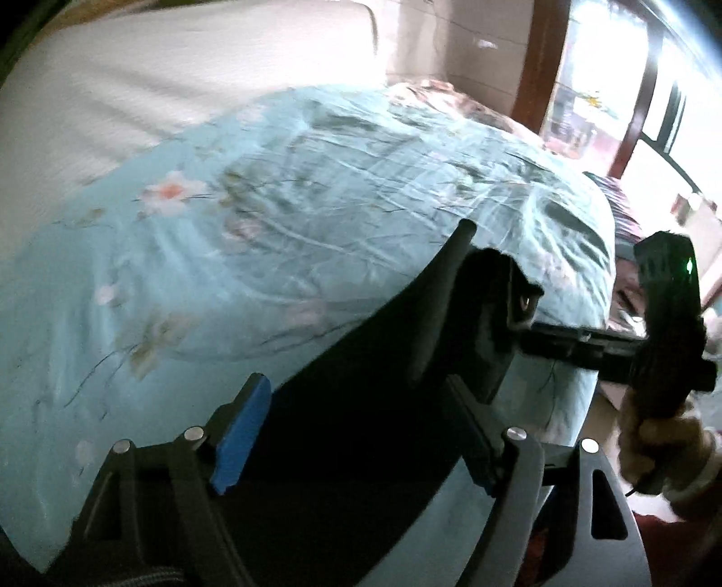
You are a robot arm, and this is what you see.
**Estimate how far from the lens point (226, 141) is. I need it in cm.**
Approx. 37.6 centimetres.

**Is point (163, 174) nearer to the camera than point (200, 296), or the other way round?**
Point (200, 296).

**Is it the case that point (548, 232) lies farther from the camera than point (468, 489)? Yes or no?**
Yes.

